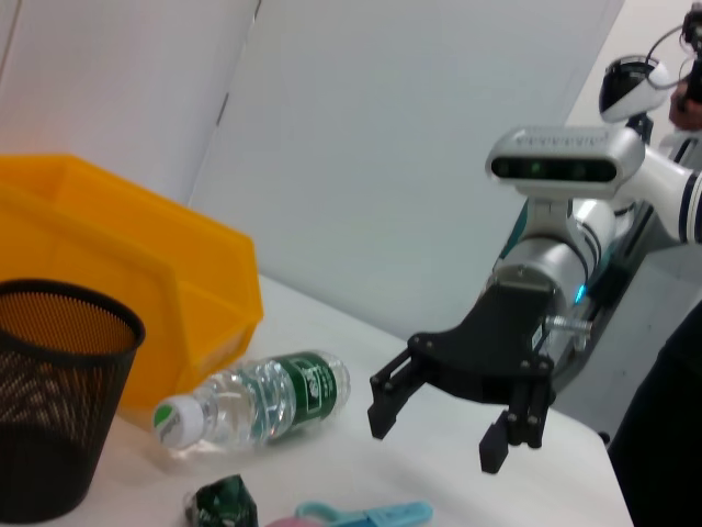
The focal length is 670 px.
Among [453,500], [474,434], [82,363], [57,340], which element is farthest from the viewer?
[474,434]

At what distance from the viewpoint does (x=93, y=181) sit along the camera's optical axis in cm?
57.3

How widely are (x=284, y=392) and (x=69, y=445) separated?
17.1cm

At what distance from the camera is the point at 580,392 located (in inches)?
81.86

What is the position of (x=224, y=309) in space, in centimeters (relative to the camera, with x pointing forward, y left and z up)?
(56.7, 10.1, -3.6)

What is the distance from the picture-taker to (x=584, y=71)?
0.781 m

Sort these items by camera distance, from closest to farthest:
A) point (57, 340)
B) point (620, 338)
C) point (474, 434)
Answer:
point (57, 340), point (474, 434), point (620, 338)

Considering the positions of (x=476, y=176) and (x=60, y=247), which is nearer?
(x=60, y=247)

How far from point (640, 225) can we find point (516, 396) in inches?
70.46

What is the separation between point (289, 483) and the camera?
47.2cm

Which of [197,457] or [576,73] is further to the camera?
[576,73]

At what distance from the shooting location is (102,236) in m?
0.442

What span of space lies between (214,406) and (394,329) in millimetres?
460

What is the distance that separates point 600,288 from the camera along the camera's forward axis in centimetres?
203.0

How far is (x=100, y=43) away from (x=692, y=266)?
1.854 metres

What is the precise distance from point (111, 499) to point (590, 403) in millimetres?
1932

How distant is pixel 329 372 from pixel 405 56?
0.439 m

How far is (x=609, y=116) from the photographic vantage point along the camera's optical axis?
81.47 inches

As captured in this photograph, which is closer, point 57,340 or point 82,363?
point 82,363

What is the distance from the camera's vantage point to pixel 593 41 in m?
0.770

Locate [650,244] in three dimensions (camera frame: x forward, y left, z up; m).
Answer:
(1.977, -0.902, 0.065)

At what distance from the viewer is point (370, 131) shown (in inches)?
32.67

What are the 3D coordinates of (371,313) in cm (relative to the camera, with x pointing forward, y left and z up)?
(87.7, -3.7, -6.2)
